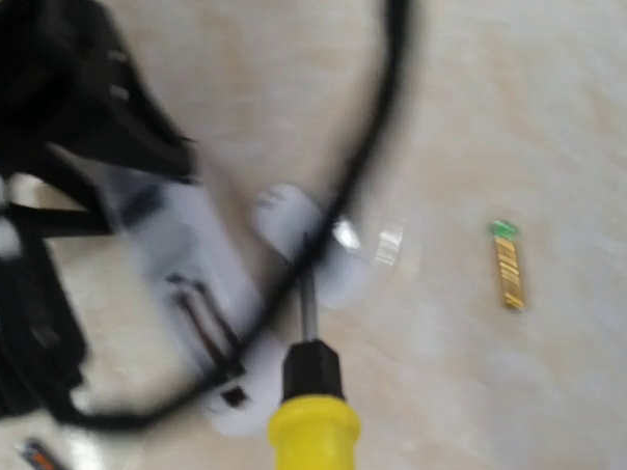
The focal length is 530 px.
If I'm looking through this camera, how far away is pixel (x=205, y=275)?
0.21 m
Is pixel (x=166, y=429) set back farther from the camera than pixel (x=111, y=93)? Reply YES or NO.
YES
What is the true 3D distance from pixel (x=134, y=331) to pixel (x=205, y=275)?
0.05 m
